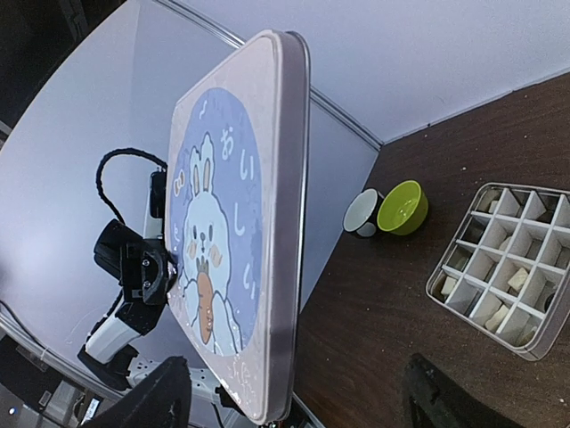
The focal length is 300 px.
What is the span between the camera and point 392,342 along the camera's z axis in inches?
17.03

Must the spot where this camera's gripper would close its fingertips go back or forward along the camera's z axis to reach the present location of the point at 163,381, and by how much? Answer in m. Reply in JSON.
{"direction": "back", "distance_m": 0.018}

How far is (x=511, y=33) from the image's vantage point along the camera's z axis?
38.1cm

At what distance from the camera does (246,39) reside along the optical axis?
0.799 m

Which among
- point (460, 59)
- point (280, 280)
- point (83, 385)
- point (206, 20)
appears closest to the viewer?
point (280, 280)

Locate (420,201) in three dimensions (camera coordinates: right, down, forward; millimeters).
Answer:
(233, -18, 502)

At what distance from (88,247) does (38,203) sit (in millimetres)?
181

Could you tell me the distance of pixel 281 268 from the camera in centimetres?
10.5

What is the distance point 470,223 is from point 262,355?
1.252 ft

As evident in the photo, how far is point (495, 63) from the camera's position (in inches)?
18.04

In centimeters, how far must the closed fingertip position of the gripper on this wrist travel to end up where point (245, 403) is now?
5.3

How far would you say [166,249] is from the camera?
10.20 inches

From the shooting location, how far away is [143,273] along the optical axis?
27.1cm

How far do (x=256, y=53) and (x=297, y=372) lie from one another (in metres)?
0.637

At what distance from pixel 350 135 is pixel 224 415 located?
35.30 inches

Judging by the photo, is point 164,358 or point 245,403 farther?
point 164,358

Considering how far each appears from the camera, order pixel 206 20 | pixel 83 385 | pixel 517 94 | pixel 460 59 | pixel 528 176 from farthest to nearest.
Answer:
pixel 206 20 → pixel 83 385 → pixel 460 59 → pixel 517 94 → pixel 528 176

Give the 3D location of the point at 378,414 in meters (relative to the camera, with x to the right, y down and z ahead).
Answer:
(0.130, 0.296, 0.362)

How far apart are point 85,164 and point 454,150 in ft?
2.815

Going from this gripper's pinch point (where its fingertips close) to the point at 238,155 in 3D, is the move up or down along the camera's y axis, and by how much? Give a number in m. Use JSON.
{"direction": "up", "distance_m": 0.079}

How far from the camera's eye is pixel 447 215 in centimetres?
48.6

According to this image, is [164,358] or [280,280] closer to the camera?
[280,280]

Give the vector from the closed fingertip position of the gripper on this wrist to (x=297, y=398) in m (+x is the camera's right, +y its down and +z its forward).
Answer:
(0.014, 0.327, 0.449)

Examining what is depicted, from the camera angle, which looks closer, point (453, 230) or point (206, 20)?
point (453, 230)

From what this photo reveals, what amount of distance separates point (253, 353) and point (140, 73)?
0.832m

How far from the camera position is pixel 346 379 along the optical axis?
1.524 feet

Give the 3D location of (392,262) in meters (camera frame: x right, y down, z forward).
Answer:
(0.198, 0.097, 0.554)
